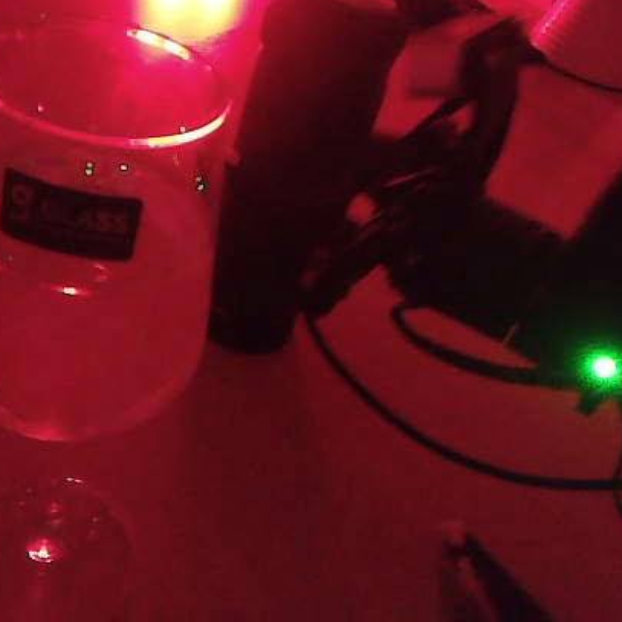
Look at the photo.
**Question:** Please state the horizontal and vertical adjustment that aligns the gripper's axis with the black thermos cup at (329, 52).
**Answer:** Right by 0.048 metres / up by 0.010 metres.

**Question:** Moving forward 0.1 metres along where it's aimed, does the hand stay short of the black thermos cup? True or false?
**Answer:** True.

